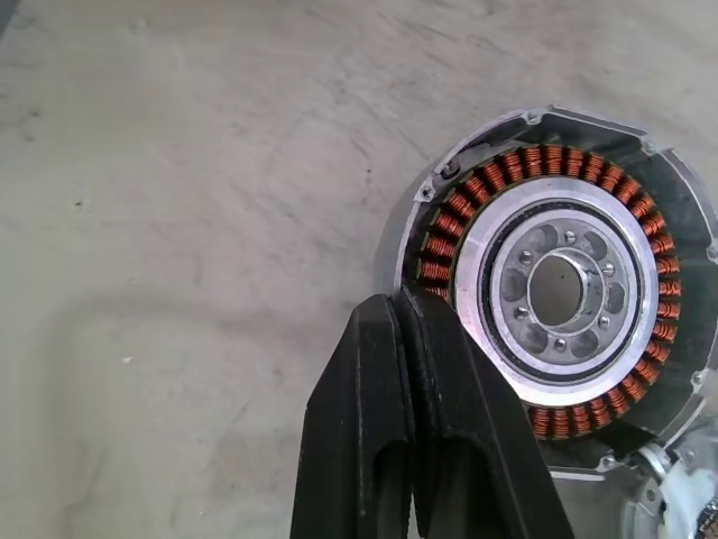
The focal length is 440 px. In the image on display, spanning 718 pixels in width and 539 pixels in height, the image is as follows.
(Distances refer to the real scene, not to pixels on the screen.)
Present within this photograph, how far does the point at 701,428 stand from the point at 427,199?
3.89 inches

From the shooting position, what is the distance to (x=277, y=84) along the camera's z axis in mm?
166

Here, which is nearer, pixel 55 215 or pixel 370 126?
pixel 55 215

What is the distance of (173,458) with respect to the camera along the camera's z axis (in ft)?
0.37

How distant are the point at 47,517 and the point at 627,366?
14.9cm

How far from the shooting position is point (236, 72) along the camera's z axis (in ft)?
0.54

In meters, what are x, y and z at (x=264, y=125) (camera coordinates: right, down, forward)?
(-0.032, -0.052, 0.158)

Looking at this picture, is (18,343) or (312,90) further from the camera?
(312,90)

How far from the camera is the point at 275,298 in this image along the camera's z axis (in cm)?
13.4

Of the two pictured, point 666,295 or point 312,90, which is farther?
point 312,90

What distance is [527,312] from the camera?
0.370 feet

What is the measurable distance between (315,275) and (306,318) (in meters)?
0.01

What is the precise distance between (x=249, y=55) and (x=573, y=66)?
15.3 centimetres

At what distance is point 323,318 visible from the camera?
0.13 metres

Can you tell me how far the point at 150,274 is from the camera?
0.421 feet

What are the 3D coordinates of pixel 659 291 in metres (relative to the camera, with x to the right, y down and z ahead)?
(0.083, 0.006, 0.119)

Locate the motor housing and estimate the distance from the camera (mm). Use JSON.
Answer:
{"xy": [561, 289], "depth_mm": 117}

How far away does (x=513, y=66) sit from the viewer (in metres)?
0.20
